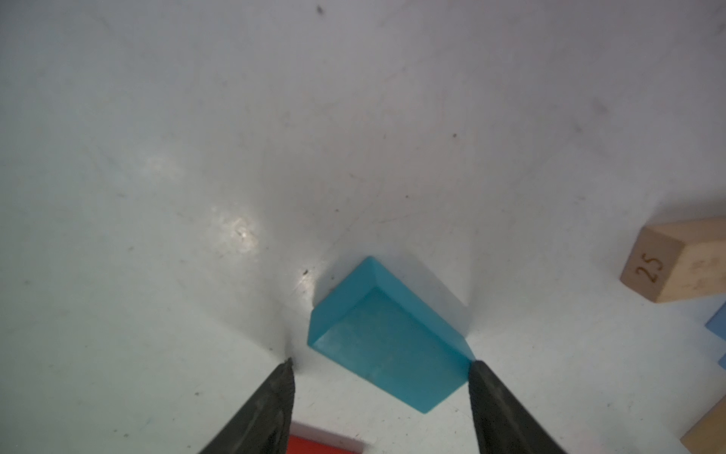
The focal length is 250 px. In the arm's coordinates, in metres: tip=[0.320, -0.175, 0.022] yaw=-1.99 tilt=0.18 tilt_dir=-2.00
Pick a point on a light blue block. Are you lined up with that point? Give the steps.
Light blue block: at (376, 330)
Going straight down, the gripper lands at: (370, 370)
Offset right in the picture ~ 0.001 m
Offset up in the picture ~ 0.025 m
Picture right, in the arm's axes = (cos(yaw), sin(yaw)) = (cos(-1.99), sin(-1.99)) = (-0.407, -0.913)
Picture up, in the arm's axes = (-sin(yaw), cos(yaw)) = (0.913, -0.407)
Move = offset right * picture right + offset up * picture up = 0.001 * (-0.407, -0.913) + 0.025 * (0.913, -0.407) = (0.022, -0.011) m
New position = tip + move = (0.320, -0.175) + (0.022, -0.011) = (0.342, -0.186) m
Length of the move = sqrt(0.022**2 + (-0.011)**2) = 0.025 m
Lined up (within 0.02 m)? 0.025 >= 0.02, so no
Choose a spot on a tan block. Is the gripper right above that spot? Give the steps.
Tan block: at (661, 281)
Going straight down, the gripper lands at: (370, 370)
Offset right in the picture ~ 0.105 m
Offset up in the picture ~ 0.029 m
Picture right, in the arm's axes = (cos(yaw), sin(yaw)) = (cos(-1.99), sin(-1.99)) = (-0.407, -0.913)
Picture up, in the arm's axes = (-sin(yaw), cos(yaw)) = (0.913, -0.407)
Move = offset right * picture right + offset up * picture up = 0.105 * (-0.407, -0.913) + 0.029 * (0.913, -0.407) = (-0.016, -0.108) m
New position = tip + move = (0.320, -0.175) + (-0.016, -0.108) = (0.304, -0.283) m
Length of the move = sqrt((-0.016)**2 + (-0.108)**2) = 0.109 m
Lined up (within 0.02 m)? 0.109 >= 0.02, so no
